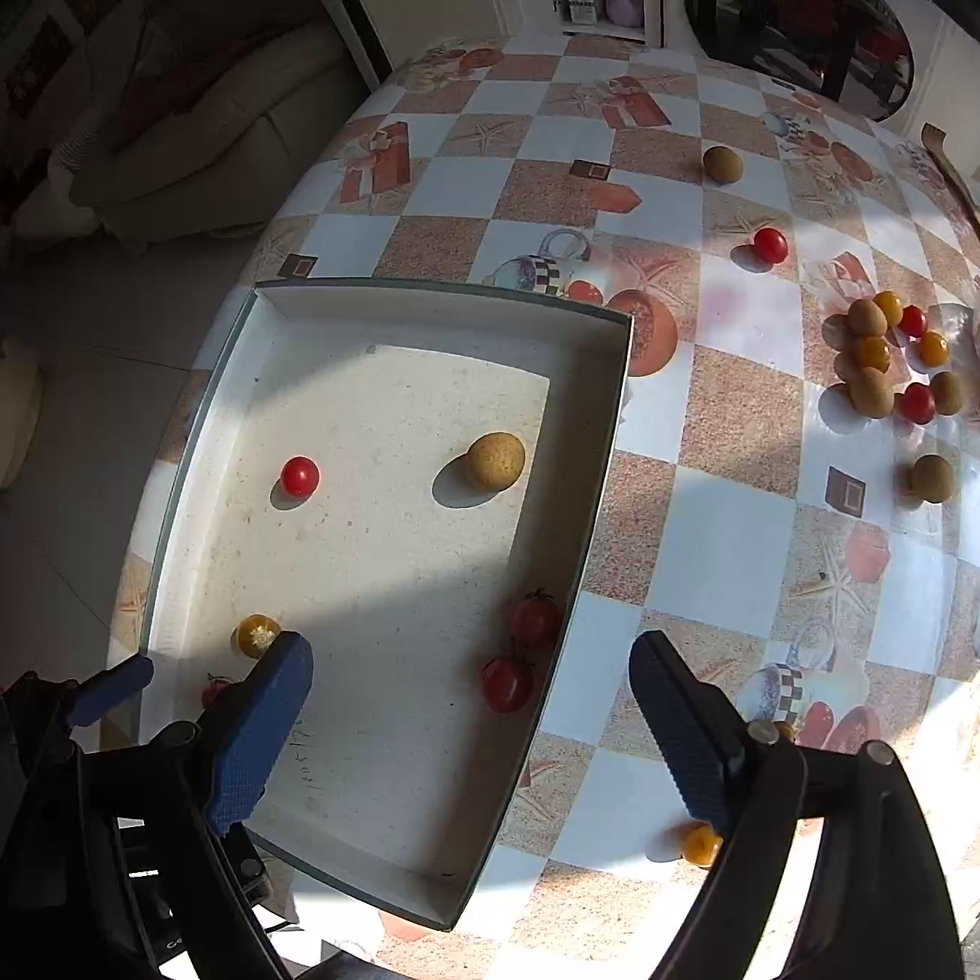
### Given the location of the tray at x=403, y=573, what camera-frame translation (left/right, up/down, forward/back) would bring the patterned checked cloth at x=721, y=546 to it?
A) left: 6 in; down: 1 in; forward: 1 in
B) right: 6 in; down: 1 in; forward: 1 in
A

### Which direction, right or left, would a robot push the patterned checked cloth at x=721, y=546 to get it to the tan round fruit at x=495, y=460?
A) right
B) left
B

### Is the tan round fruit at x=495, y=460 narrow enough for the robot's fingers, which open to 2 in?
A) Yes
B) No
A

